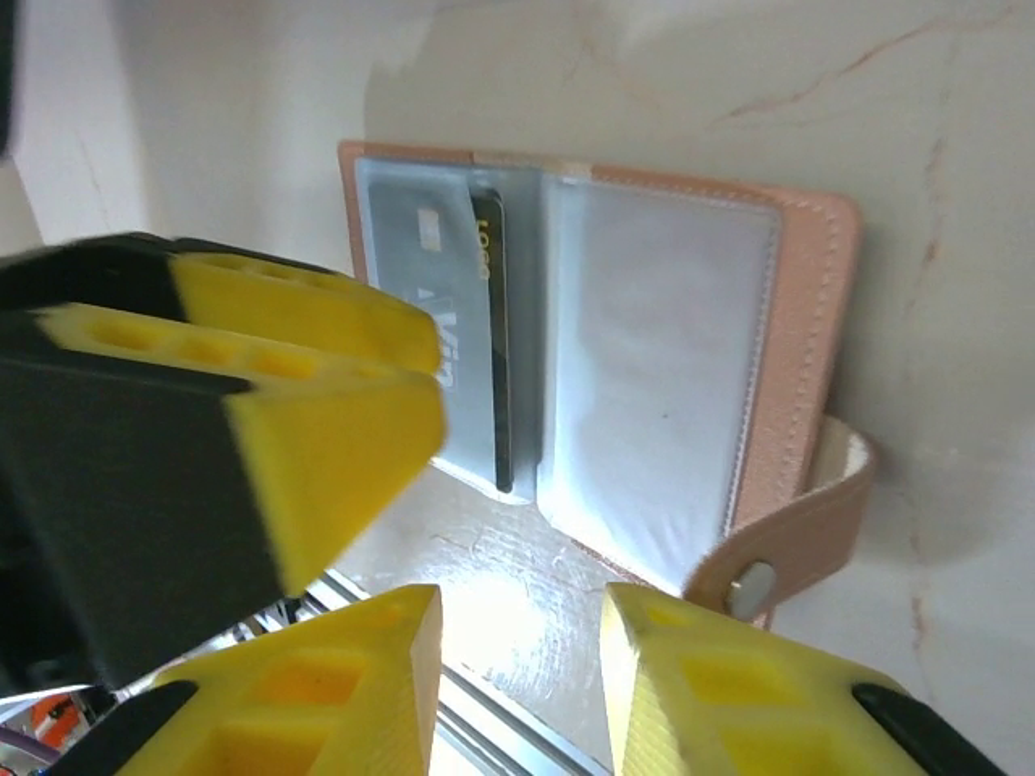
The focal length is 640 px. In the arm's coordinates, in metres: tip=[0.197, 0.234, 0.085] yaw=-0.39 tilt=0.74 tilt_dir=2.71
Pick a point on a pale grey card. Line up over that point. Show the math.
Pale grey card: pixel (424, 243)
Spot straight below the gripper: (721, 453)
Gap right in the picture ~ -0.090 m
Gap up in the picture ~ 0.032 m
Picture right, in the arm's axes = (cos(yaw), sin(yaw)) = (cos(-0.39), sin(-0.39)) = (0.925, -0.380)
Picture up, in the arm's axes = (-sin(yaw), cos(yaw)) = (0.380, 0.925)
Move = gap right * picture right + gap up * picture up = -0.090 * (0.925, -0.380) + 0.032 * (0.380, 0.925) = (-0.071, 0.064) m
Target = tip + move = (0.197, 0.234) + (-0.071, 0.064) = (0.126, 0.298) m
Length of the move = sqrt((-0.071)**2 + 0.064**2) = 0.096 m
Lined up before moving (within 0.02 m)? 0.096 >= 0.02, so no
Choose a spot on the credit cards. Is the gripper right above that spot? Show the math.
Credit cards: pixel (461, 291)
Spot straight below the gripper: (721, 453)
Gap right in the picture ~ -0.076 m
Gap up in the picture ~ 0.022 m
Picture right, in the arm's axes = (cos(yaw), sin(yaw)) = (cos(-0.39), sin(-0.39)) = (0.925, -0.380)
Picture up, in the arm's axes = (-sin(yaw), cos(yaw)) = (0.380, 0.925)
Move = gap right * picture right + gap up * picture up = -0.076 * (0.925, -0.380) + 0.022 * (0.380, 0.925) = (-0.062, 0.049) m
Target = tip + move = (0.197, 0.234) + (-0.062, 0.049) = (0.135, 0.283) m
Length of the move = sqrt((-0.062)**2 + 0.049**2) = 0.079 m
Lined up (within 0.02 m)? 0.079 >= 0.02, so no
